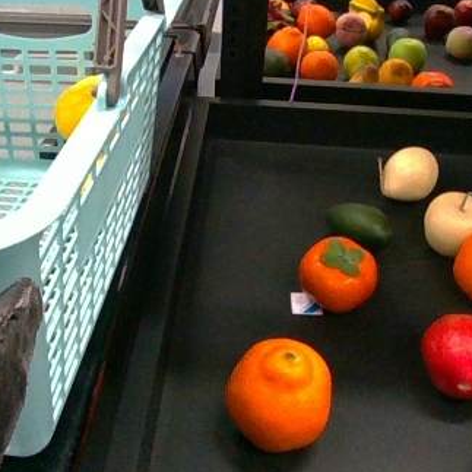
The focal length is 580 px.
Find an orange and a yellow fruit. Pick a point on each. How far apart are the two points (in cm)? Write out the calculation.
Orange: at (276, 396), depth: about 47.3 cm
Yellow fruit: at (72, 104), depth: about 50.2 cm
Offset in the image plane: about 29.7 cm
Depth offset = 50.2 - 47.3 = 2.9 cm
Distance = sqrt(offset in the image plane^2 + depth offset^2) = sqrt(29.7^2 + 2.9^2) = 29.8 cm
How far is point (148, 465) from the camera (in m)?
0.482
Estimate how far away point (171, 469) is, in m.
0.491
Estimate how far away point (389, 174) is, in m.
0.851
